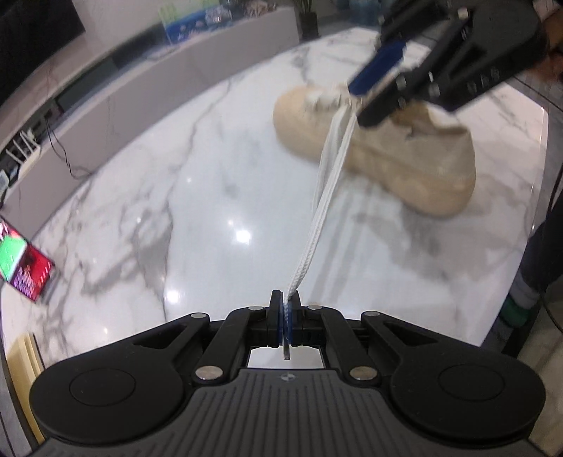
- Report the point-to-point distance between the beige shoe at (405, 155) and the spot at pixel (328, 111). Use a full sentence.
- The estimated distance from the spot at pixel (328, 111) to the beige shoe at (405, 155) is 3.4 inches.
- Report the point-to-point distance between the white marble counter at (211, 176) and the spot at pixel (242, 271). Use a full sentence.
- The estimated distance from the spot at pixel (242, 271) to the white marble counter at (211, 176) is 5.6 inches.
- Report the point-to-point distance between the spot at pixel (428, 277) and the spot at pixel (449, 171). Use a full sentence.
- The estimated distance from the spot at pixel (449, 171) to the spot at pixel (428, 277) is 3.8 inches.
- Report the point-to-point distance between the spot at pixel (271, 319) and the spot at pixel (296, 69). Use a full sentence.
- The estimated distance from the spot at pixel (296, 69) to the spot at pixel (271, 319) is 19.4 inches.
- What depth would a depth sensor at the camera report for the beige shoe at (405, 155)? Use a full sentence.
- Looking through the camera, the beige shoe at (405, 155) is about 8.1 inches away.
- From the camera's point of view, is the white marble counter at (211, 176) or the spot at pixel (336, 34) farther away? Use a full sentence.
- Seen from the camera, of the spot at pixel (336, 34) and the white marble counter at (211, 176) the further one is the spot at pixel (336, 34).
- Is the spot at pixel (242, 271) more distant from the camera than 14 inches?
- no
